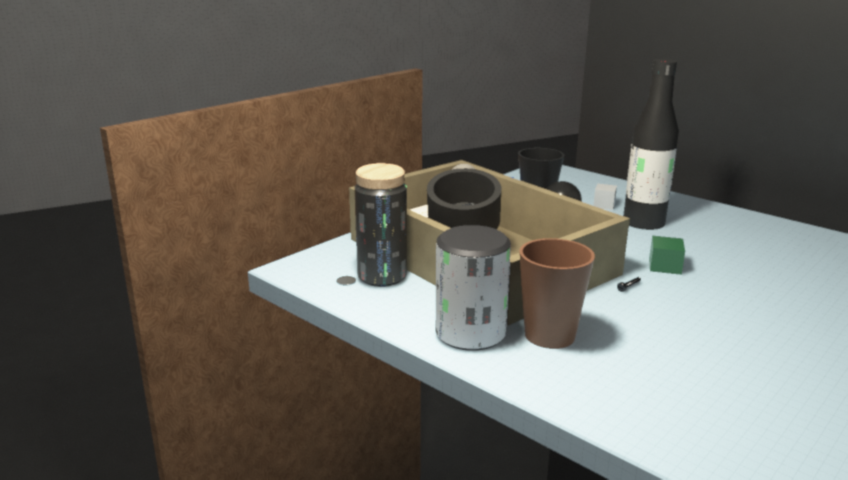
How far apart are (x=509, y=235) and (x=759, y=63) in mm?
533

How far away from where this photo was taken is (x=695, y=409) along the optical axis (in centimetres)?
65.5

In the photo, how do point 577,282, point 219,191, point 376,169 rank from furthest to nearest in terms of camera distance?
point 219,191, point 376,169, point 577,282

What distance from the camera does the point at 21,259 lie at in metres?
3.161

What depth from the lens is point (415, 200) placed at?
40.95 inches

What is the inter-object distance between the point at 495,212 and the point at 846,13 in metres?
0.639

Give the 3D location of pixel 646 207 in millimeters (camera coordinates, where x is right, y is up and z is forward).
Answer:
(312, 46, 1030)

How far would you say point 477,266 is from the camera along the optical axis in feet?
2.303

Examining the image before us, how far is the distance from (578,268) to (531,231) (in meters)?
0.295

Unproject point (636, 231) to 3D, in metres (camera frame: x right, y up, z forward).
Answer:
(0.299, 0.012, 1.037)

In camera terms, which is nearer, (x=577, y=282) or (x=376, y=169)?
(x=577, y=282)

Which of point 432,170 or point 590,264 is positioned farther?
point 432,170

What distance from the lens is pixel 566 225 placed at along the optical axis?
0.943 metres

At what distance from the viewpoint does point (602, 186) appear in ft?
3.689

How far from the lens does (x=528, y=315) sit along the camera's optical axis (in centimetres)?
74.6

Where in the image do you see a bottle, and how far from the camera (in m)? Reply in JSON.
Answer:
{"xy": [653, 152], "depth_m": 0.999}

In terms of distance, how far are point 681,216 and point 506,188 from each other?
0.926ft

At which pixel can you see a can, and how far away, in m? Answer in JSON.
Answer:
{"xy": [472, 287], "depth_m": 0.711}

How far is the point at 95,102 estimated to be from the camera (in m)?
3.660
